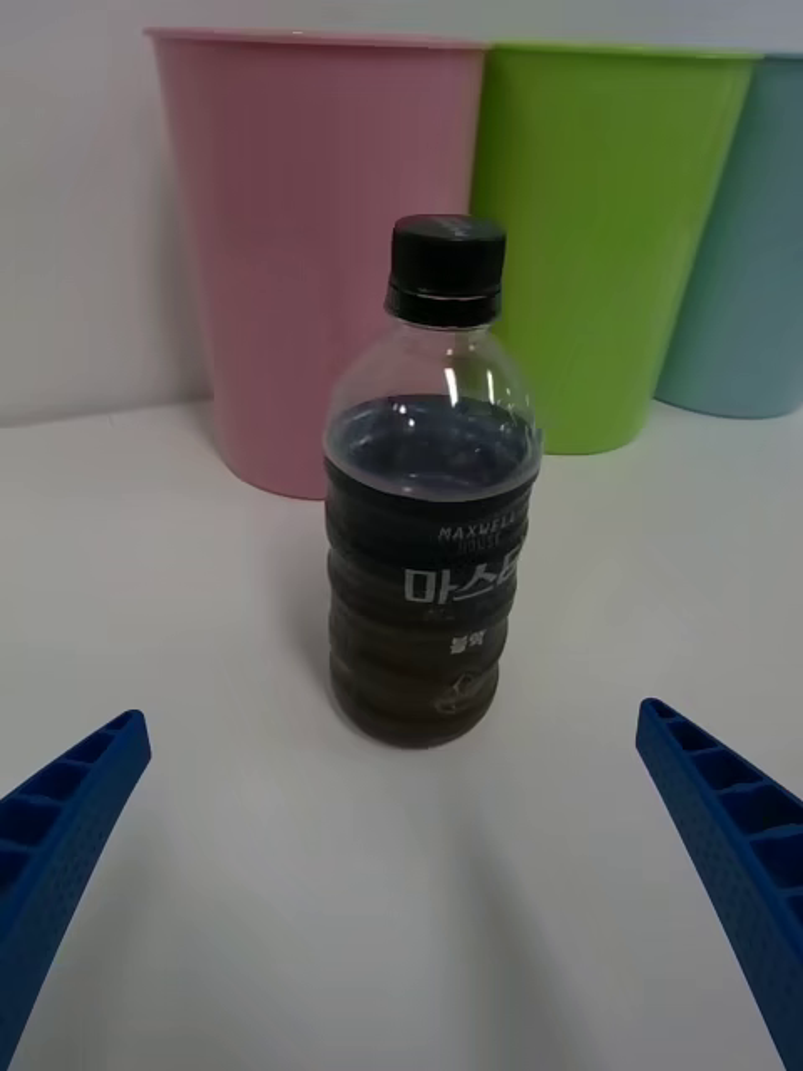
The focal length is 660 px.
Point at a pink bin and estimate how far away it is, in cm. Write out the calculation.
Pixel: (291, 184)
Opposite edges: (302, 495), (316, 37)
Size in pixels = √((316 - 302)² + (495 - 37)²) = 458 px
Actual size ≈ 21.9 cm
Distance from the camera = focal length × actual size / size in pixels = 660 × 21.9 / 458 = 31.6 cm
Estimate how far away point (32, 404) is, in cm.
45.7
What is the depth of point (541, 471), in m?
0.43
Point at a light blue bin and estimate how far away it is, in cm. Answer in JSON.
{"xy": [740, 328], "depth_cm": 45.4}
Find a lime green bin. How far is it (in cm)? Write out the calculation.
Pixel: (603, 191)
Opposite edges: (583, 452), (620, 50)
Size in pixels = √((620 - 583)² + (452 - 50)²) = 404 px
Actual size ≈ 21.9 cm
Distance from the camera = focal length × actual size / size in pixels = 660 × 21.9 / 404 = 35.8 cm
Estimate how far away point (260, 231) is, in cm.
30.4
